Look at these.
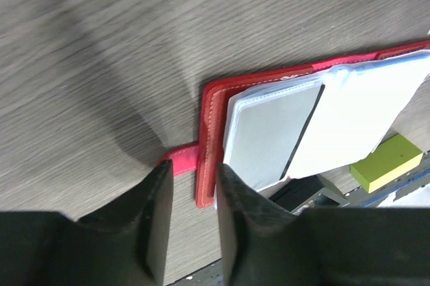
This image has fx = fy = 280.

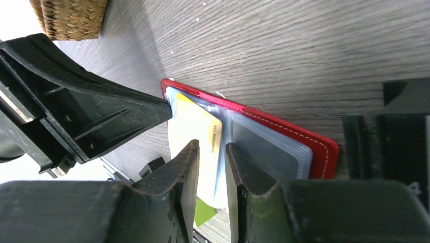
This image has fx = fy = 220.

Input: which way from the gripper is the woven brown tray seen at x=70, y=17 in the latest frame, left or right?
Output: left
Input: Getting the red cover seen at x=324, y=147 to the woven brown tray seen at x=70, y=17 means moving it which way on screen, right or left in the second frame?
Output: left
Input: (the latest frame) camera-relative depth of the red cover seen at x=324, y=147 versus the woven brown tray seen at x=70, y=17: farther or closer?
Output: closer
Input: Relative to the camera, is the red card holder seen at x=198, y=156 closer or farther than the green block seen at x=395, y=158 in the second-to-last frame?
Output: closer
